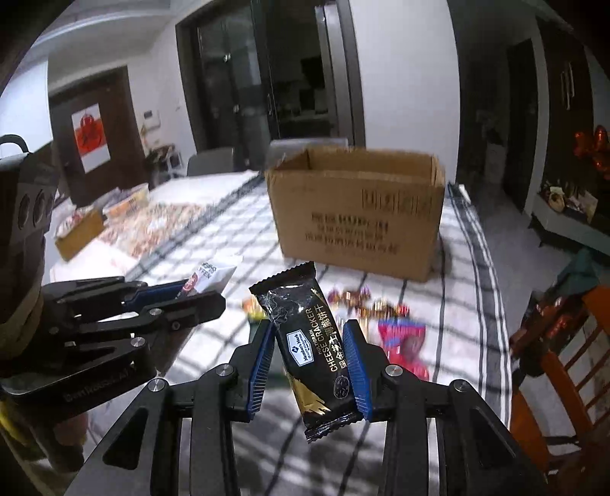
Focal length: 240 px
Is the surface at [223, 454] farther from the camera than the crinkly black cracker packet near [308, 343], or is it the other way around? the crinkly black cracker packet near [308, 343]
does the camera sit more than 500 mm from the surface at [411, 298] no
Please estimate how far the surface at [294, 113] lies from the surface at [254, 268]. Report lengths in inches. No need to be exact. 156 in
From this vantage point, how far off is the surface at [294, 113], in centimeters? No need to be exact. 341 cm
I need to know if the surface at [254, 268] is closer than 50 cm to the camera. yes
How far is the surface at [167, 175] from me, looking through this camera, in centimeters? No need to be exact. 195 cm
